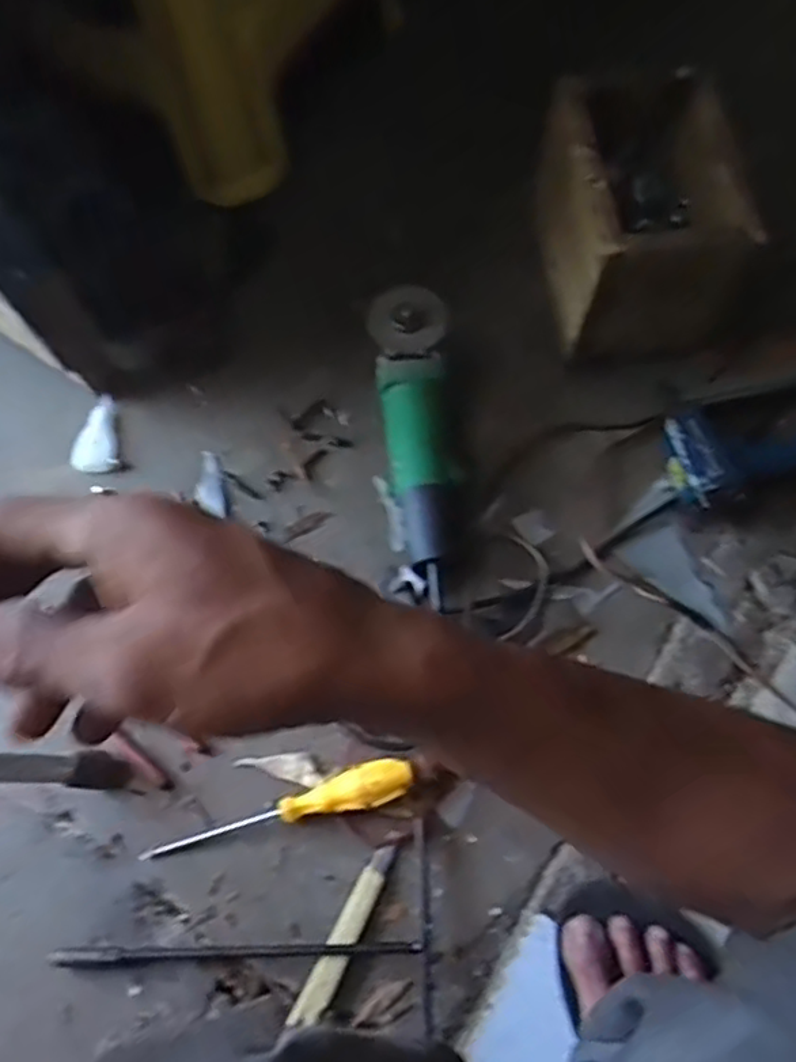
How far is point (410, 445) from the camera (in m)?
0.68
